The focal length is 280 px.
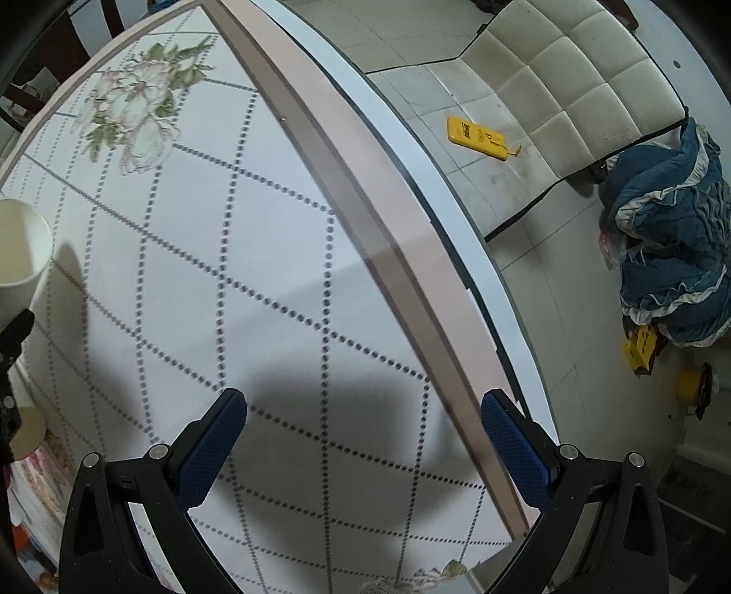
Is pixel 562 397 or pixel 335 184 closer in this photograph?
pixel 335 184

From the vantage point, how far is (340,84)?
14.4 centimetres

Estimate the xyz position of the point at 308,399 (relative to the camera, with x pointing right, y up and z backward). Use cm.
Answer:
(-3.0, -4.9, -14.8)

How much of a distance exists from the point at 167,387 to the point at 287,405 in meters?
0.076

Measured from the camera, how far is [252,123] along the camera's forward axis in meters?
0.138

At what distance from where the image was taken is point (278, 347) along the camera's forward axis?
145 millimetres

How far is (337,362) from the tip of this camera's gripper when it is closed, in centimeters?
2.7

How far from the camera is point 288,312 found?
0.145 meters

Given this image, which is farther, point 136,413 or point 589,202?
point 589,202

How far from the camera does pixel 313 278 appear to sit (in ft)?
0.482

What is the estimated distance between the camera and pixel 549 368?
1.029m

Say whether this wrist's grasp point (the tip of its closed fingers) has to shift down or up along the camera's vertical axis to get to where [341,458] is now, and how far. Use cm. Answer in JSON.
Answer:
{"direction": "down", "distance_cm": 5.1}

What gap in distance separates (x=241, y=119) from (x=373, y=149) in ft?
0.289

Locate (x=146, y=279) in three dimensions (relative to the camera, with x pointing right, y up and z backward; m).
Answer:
(-0.130, 0.018, -0.131)

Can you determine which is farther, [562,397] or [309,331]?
[562,397]

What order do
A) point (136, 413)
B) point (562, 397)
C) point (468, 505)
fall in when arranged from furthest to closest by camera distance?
point (562, 397), point (468, 505), point (136, 413)

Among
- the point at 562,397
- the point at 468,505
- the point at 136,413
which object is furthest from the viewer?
the point at 562,397

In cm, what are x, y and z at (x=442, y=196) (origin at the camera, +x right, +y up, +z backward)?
(4.8, 6.8, -15.5)

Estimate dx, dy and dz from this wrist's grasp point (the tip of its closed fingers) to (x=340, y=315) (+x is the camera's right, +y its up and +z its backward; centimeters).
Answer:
(-1.3, 3.4, -2.0)

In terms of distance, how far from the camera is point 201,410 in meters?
0.138

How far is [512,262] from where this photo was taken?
0.984 metres

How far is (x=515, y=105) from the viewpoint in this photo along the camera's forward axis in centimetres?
46.4

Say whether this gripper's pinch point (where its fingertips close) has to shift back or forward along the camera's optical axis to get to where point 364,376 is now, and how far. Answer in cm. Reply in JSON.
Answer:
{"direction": "forward", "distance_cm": 2.3}

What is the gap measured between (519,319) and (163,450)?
19.8 cm

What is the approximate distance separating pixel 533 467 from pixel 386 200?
145 mm

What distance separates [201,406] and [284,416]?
51 mm

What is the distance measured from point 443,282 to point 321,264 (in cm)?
6.9
